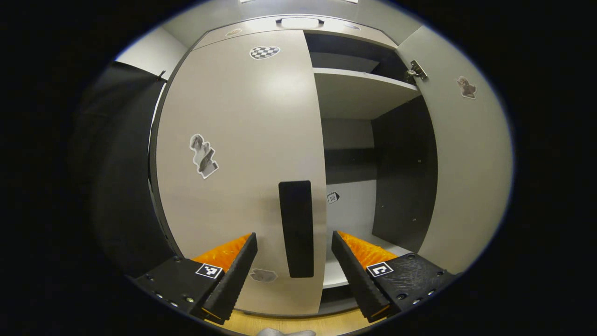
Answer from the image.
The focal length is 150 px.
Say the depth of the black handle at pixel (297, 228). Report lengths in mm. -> Approximately 149mm.
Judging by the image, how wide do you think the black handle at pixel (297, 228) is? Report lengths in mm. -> That'd be about 33mm.
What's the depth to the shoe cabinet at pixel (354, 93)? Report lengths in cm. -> It's 25.7cm away.
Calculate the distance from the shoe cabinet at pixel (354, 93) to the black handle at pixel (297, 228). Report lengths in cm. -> Around 30.2cm, point to point.
